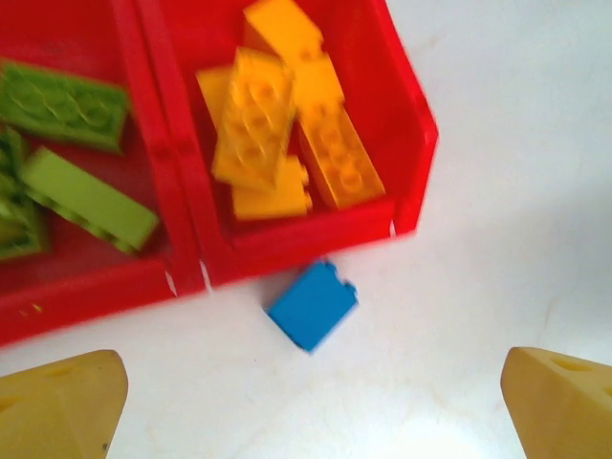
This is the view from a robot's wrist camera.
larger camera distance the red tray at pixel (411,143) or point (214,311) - Point (214,311).
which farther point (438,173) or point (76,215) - Point (438,173).
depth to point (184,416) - 20 cm.
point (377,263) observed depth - 24 cm.
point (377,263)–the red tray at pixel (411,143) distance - 9 cm.
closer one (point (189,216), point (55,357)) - Point (189,216).
